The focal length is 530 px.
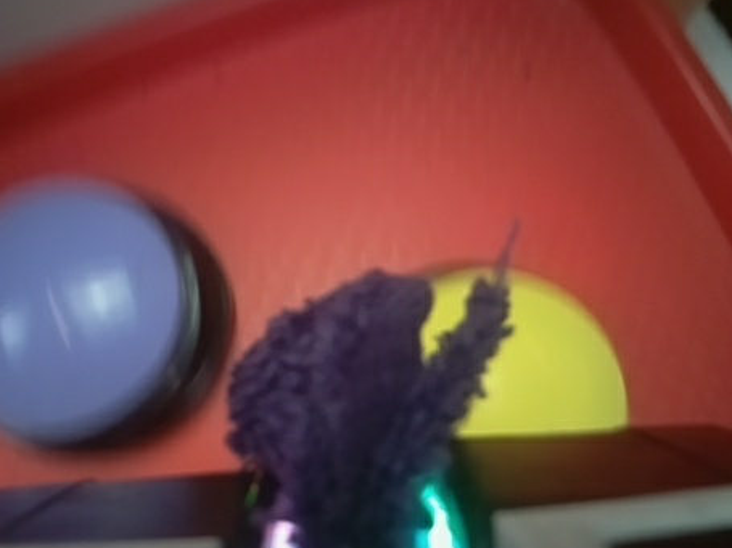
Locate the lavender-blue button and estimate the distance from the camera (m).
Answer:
(61, 309), 0.142 m

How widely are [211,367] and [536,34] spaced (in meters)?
0.175

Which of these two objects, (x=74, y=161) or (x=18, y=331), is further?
(x=74, y=161)

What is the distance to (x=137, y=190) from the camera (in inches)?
7.30

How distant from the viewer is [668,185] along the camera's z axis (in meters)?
0.197

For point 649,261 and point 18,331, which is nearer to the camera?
point 18,331

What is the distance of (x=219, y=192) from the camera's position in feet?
0.612

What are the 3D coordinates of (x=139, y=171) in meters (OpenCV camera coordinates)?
(-0.080, -0.037, 0.187)

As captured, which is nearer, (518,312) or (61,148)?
(518,312)

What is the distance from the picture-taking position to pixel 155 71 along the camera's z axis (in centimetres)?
19.5

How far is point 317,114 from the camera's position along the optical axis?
19.6cm

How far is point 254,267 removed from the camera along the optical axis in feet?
0.588

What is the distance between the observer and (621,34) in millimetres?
207

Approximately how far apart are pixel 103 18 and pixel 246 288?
111 mm

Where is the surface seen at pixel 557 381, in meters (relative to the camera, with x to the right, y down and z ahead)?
(0.052, 0.029, 0.142)

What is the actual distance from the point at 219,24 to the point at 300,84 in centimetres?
3.6

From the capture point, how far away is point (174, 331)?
14.5cm

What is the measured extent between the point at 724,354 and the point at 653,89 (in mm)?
102
